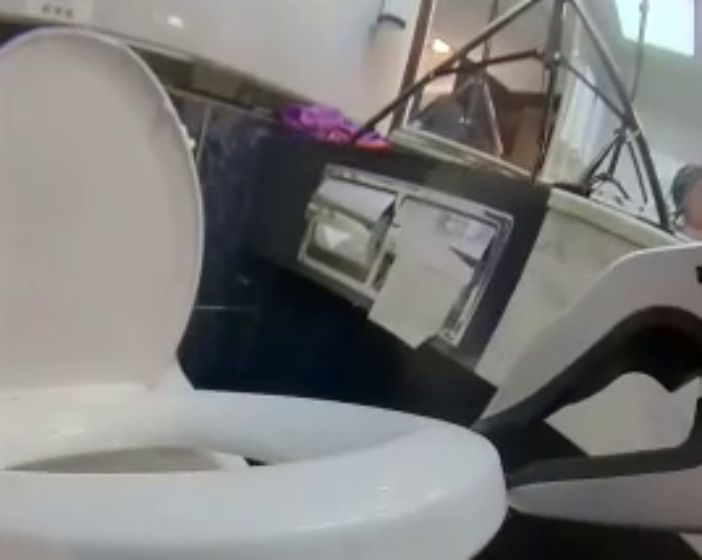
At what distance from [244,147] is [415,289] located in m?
0.440

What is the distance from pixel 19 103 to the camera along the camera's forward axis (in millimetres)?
329

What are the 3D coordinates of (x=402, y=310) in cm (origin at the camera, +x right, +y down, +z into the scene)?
(6.8, 3.9, 56.9)

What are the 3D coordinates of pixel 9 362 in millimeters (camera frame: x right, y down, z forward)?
(-373, 75, 324)

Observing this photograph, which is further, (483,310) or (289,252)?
(289,252)

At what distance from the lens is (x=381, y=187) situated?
24.26 inches

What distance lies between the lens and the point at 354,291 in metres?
0.630

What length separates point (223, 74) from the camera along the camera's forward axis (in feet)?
2.284

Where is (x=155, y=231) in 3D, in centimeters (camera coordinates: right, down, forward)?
(-23.3, -7.1, 46.3)

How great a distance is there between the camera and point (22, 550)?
0.050 m

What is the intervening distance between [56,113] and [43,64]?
60 mm

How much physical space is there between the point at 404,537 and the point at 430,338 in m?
0.471

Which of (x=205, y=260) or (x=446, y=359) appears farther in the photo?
(x=205, y=260)

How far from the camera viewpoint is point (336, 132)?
72.8cm

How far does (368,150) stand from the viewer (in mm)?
633

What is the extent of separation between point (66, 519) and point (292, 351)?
1.017 metres

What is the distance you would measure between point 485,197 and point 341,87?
51.8 cm

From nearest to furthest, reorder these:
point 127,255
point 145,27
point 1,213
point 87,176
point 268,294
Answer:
point 1,213, point 87,176, point 127,255, point 145,27, point 268,294

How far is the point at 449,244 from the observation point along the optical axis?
0.546 m

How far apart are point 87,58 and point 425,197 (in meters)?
0.443

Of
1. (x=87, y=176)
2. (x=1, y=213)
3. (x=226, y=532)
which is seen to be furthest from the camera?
(x=87, y=176)

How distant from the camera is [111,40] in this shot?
39.6 cm
